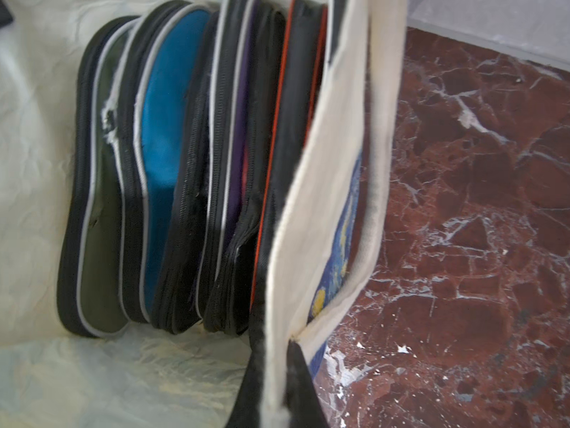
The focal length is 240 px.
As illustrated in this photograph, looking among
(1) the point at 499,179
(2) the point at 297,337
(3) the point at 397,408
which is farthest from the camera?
(1) the point at 499,179

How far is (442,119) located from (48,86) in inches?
16.43

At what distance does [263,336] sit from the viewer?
92 mm

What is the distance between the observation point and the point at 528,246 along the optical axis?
304 mm

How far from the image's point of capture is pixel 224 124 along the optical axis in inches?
4.67

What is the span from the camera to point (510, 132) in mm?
326

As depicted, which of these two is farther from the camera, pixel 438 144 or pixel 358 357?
pixel 438 144

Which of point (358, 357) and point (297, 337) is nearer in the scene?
point (297, 337)

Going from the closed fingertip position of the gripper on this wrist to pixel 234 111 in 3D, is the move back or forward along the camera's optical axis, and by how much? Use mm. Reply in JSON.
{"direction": "forward", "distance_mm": 23}

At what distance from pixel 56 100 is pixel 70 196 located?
60mm

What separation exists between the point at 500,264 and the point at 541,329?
76mm

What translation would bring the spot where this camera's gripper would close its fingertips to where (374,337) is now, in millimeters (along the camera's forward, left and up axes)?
(211, -115, -94)

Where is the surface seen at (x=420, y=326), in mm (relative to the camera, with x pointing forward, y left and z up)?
(303, -166, -129)

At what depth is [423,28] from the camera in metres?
0.370

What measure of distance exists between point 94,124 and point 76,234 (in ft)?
0.220

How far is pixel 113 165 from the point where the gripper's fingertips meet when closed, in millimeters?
147

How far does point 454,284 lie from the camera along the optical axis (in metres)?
0.306

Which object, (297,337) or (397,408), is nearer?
(297,337)

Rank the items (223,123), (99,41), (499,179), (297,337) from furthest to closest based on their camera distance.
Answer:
(499,179) → (99,41) → (223,123) → (297,337)

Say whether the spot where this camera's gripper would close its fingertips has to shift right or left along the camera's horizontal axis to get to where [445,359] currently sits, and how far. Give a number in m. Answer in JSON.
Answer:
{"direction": "right", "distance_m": 0.194}

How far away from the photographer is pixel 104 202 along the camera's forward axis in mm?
158

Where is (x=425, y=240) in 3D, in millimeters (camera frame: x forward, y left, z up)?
(317, -180, -32)

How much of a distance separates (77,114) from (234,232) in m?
0.122

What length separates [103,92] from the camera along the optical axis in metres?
0.142

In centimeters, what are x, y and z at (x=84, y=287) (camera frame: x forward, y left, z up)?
(15.7, 13.6, -4.7)

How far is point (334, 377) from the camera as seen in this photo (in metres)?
0.304
